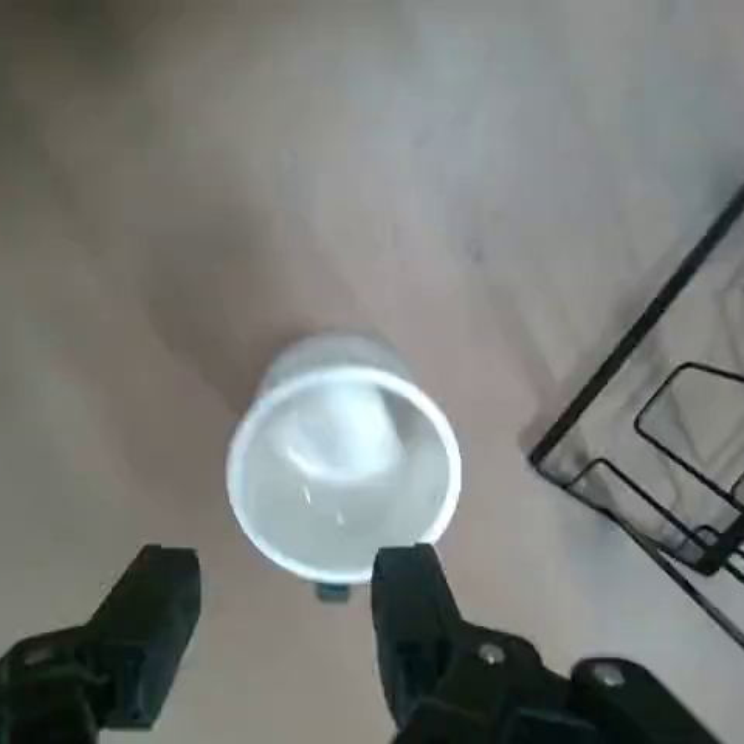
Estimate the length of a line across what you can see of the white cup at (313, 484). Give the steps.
Actual size ≈ 9.3 cm
Edges: (248, 538), (424, 393)
Apparent size = √((424 − 248)² + (538 − 393)²) = 228 px
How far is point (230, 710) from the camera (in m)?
0.380
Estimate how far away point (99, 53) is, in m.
0.272
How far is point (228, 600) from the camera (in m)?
0.357
